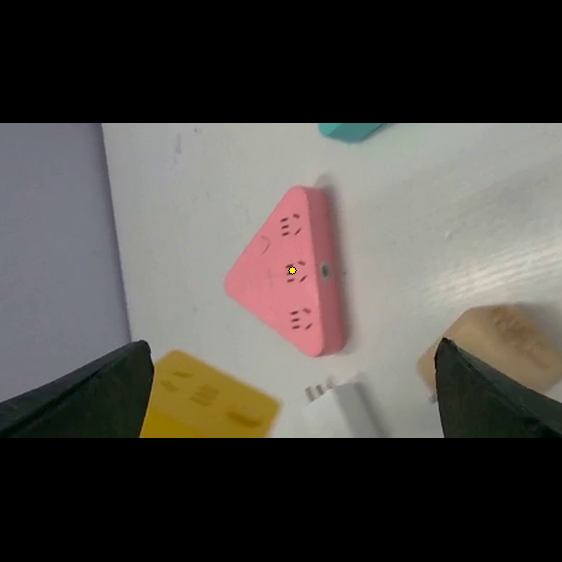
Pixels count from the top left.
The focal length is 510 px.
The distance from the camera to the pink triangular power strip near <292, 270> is 45.2 centimeters.
